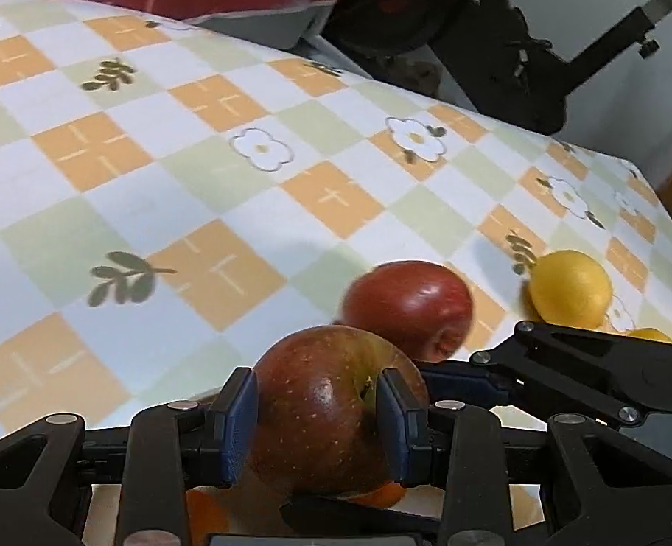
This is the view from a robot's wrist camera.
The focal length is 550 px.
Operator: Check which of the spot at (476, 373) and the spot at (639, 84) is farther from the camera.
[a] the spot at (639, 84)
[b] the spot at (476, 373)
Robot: a
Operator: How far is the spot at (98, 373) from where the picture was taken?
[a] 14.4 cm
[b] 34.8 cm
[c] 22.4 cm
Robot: c
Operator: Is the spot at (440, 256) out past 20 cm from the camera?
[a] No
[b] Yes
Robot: b
